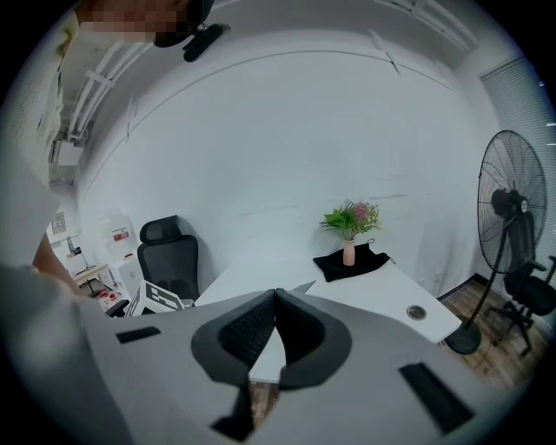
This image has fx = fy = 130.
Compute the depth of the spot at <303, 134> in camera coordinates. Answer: 592 mm.
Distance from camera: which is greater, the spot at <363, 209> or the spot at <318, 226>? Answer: The more distant is the spot at <318, 226>.
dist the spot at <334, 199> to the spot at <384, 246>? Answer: 429 mm or so.
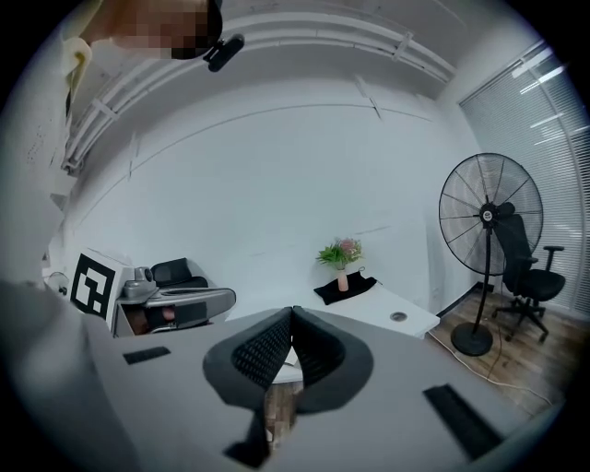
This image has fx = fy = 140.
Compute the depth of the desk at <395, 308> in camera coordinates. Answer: 468 mm.
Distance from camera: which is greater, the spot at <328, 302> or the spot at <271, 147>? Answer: The more distant is the spot at <271, 147>.
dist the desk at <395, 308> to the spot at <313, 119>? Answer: 1269 mm or so.
